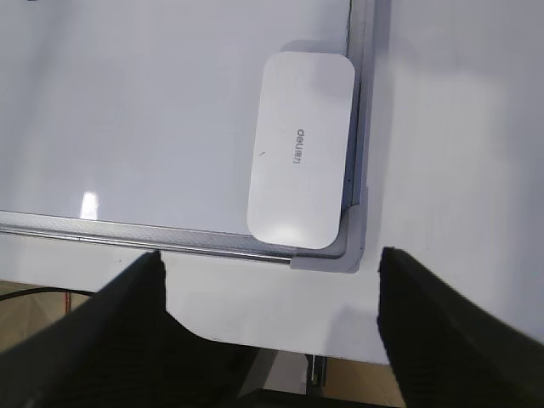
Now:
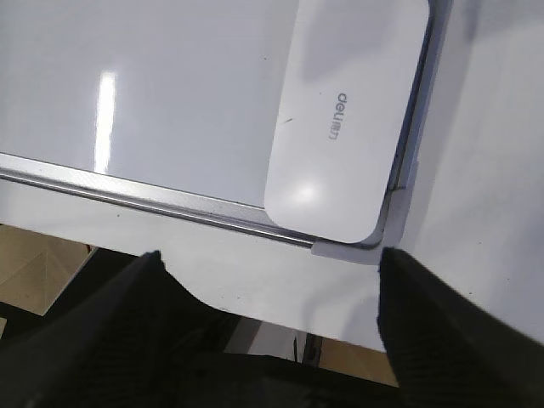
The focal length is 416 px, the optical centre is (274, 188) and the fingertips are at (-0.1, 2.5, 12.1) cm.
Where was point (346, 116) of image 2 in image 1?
[305, 145]
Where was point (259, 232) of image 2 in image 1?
[243, 255]
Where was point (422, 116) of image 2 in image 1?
[364, 151]
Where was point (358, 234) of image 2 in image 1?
[325, 238]
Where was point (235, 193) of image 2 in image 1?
[222, 225]
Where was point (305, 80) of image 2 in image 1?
[271, 121]
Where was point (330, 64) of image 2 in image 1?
[288, 109]
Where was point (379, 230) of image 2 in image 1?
[343, 242]
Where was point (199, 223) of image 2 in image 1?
[189, 253]
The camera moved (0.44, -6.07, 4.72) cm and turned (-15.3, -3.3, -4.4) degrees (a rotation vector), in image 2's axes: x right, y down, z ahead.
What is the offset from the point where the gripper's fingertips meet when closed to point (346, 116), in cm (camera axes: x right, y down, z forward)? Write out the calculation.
Same point in image 1: (305, 145)
Lens distortion: small
Without the rotation = (305, 145) rotated by (15.3, 3.3, 4.4) degrees = (340, 30)
Parallax in y = 30 - 116 = -86 px
Pixels from centre = 30 - 188 = -158 px
Depth = (focal length * move down - pixels from centre * move ahead) / parallax = (416 * (-6.07) - (-158) * 4.72) / (-86) = (-2525.12 - (-745.76)) / (-86) = -1779.36 / (-86) = 20.7 cm
Right of the camera = (x - centre x) * depth / focal length = (346 - 274) * 20.7 / 416 = 3.6 cm
Down from the camera = (y - centre y) * depth / focal length = (116 - 188) * 20.7 / 416 = -3.6 cm
From the fingertips = (right, down, depth) - fingertips = (3.6, -3.6, 20.7) - (-0.1, 2.5, 12.1) = (3.7, -6.1, 8.6) cm
Between the fingers? no
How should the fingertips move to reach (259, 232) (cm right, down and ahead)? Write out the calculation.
Same point in image 1: (243, 255)
Lens distortion: small
Without the rotation = (243, 255) rotated by (15.3, 3.3, 4.4) degrees = (267, 142)
Parallax in y = 142 - 232 = -90 px
Pixels from centre = 142 - 188 = -46 px
Depth = (focal length * move down - pixels from centre * move ahead) / parallax = (416 * (-6.07) - (-46) * 4.72) / (-90) = (-2525.12 - (-217.12)) / (-90) = -2308 / (-90) = 25.6 cm
Right of the camera = (x - centre x) * depth / focal length = (259 - 274) * 25.6 / 416 = -0.9 cm
Down from the camera = (y - centre y) * depth / focal length = (232 - 188) * 25.6 / 416 = 2.7 cm
From the fingertips = (right, down, depth) - fingertips = (-0.9, 2.7, 25.6) - (-0.1, 2.5, 12.1) = (-0.8, 0.2, 13.5) cm
Between the fingers? no
